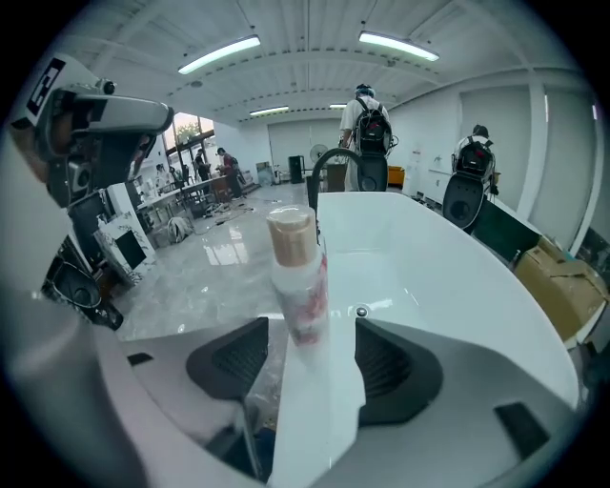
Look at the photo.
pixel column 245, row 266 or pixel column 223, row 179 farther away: Pixel column 223, row 179.
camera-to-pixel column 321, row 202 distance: 107 cm.
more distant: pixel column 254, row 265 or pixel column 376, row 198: Pixel column 254, row 265.
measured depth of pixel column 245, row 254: 151 cm.
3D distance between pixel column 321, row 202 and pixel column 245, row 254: 100 cm.
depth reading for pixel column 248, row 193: 478 cm.
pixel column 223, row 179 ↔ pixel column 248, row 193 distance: 112 cm.
